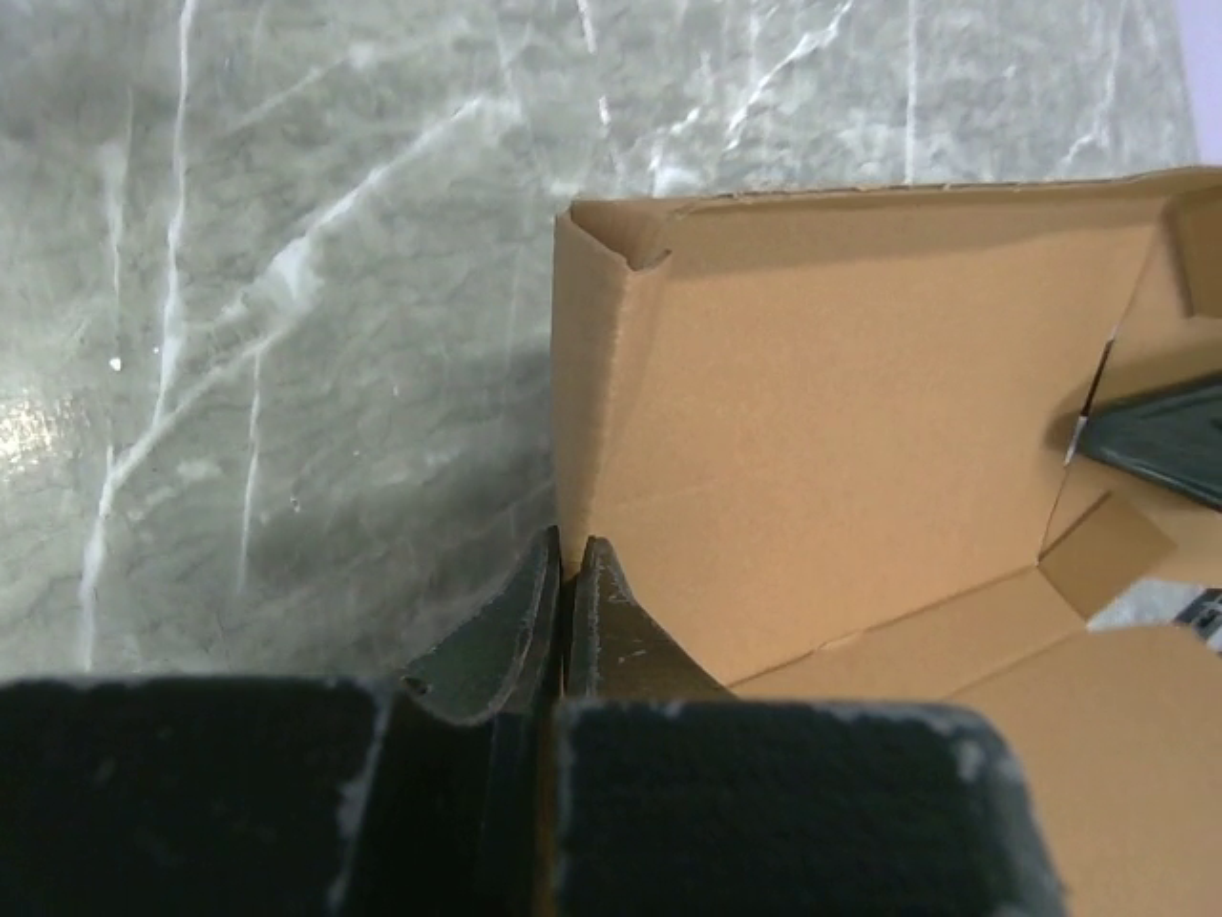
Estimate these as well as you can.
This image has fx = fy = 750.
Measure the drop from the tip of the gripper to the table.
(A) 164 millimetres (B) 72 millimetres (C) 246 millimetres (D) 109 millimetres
(B)
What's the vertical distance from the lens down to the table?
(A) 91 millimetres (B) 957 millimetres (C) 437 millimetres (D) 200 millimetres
(D)
